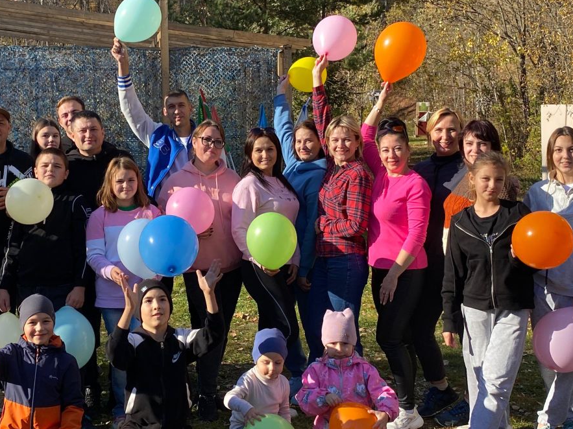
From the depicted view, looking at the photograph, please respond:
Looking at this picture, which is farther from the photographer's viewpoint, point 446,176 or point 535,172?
point 535,172

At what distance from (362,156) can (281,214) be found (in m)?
0.67

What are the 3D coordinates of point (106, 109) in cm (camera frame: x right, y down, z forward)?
(-233, -137, 939)

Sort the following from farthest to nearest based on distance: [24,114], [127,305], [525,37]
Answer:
[525,37] > [24,114] > [127,305]

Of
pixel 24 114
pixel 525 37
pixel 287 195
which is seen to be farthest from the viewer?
pixel 525 37

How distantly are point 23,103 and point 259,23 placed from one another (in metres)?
11.3

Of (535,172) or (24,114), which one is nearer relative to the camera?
(24,114)

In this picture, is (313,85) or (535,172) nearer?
(313,85)

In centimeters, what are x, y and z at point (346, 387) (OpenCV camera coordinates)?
(30, 88, 389)

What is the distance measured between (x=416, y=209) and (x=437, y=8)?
19.2 metres

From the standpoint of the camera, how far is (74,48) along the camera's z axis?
9.05 metres

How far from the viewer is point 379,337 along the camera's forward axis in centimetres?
445

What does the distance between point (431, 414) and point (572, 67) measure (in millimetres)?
12546

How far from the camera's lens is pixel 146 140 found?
5.44 metres

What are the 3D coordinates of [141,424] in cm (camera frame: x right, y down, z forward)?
(-72, 103, 365)

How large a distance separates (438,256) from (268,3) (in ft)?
52.4

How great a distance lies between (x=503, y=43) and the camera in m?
18.8

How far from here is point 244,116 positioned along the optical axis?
31.9 feet

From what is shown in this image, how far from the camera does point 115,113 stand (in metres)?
9.52

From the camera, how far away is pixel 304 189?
4.74 metres

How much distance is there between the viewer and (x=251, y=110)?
31.8ft

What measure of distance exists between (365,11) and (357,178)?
16983mm

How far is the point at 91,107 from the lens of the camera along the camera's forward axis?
9.38m
